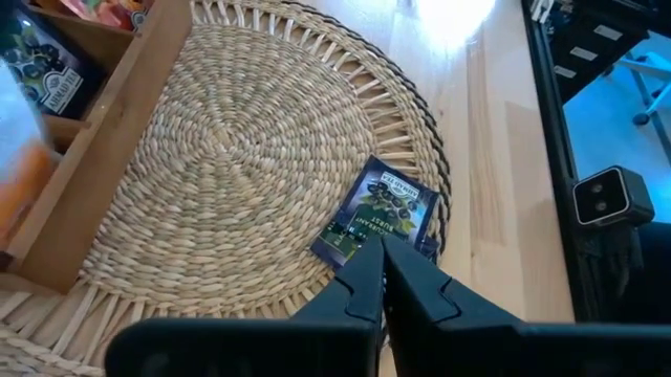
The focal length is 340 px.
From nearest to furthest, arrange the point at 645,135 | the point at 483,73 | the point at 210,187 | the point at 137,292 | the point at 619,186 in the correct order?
1. the point at 137,292
2. the point at 210,187
3. the point at 619,186
4. the point at 483,73
5. the point at 645,135

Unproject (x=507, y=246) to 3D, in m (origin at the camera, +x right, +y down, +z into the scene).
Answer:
(0.141, 0.045, 0.281)

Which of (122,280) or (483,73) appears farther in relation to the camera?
(483,73)

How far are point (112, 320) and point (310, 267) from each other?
4.53 inches

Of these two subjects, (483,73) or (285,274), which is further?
(483,73)

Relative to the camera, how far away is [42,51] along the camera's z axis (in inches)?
7.87

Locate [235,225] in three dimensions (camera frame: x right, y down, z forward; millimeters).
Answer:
(-69, 22, 226)

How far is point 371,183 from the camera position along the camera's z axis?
26.7 cm

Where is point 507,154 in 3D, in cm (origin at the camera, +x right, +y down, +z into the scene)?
(16.8, -3.8, 33.5)

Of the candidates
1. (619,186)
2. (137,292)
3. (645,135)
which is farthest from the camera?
(645,135)

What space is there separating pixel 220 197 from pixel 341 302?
0.623ft

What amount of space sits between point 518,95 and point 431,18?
0.142m

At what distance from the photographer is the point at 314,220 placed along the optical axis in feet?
0.800

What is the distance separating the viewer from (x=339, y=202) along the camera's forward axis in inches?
10.08

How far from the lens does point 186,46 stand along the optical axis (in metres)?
0.291

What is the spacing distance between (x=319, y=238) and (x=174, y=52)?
0.626 feet

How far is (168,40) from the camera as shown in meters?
0.256

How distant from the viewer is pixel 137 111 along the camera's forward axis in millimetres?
226

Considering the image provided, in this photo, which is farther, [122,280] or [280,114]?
[280,114]

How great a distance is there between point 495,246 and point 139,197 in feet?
0.877

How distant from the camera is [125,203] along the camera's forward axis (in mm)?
215

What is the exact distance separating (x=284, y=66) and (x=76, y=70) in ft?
0.516

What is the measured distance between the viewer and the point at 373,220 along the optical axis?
9.87 inches
